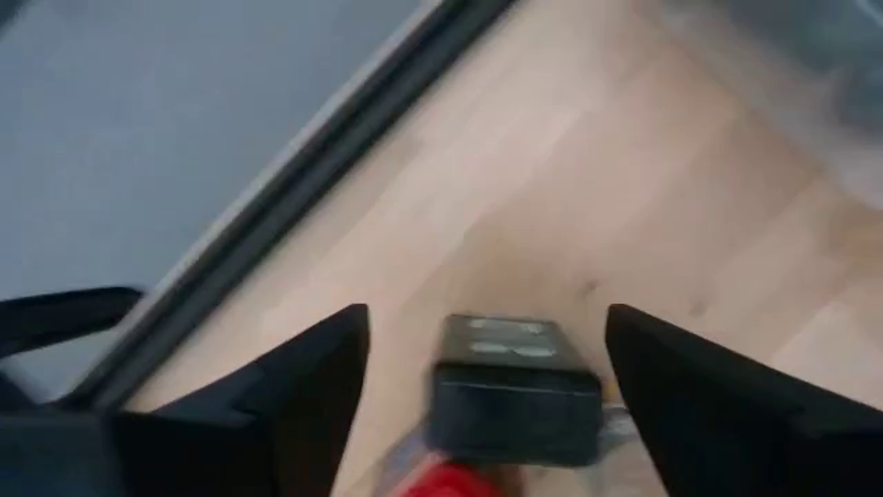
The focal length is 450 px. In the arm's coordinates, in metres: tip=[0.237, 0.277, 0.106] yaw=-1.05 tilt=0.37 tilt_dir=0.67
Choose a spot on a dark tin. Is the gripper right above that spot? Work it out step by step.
Dark tin: at (518, 387)
Going straight down, the gripper lands at: (479, 295)
Gap right in the image ≈ 0.011 m
Gap up in the image ≈ -0.021 m
Image right, in the arm's axes = (cos(yaw), sin(yaw)) = (cos(-1.05), sin(-1.05)) = (0.498, -0.867)
Image up, in the arm's axes = (-sin(yaw), cos(yaw)) = (0.867, 0.498)
Move = gap right · image right + gap up · image up = 0.011 · (0.498, -0.867) + (-0.021) · (0.867, 0.498) = (-0.013, -0.020) m
New position = tip + move = (0.237, 0.277) + (-0.013, -0.020) = (0.224, 0.257) m
Length of the move = √((-0.013)² + (-0.020)²) = 0.024 m
Lined up (within 0.02 m)? 0.024 ≥ 0.02, so no
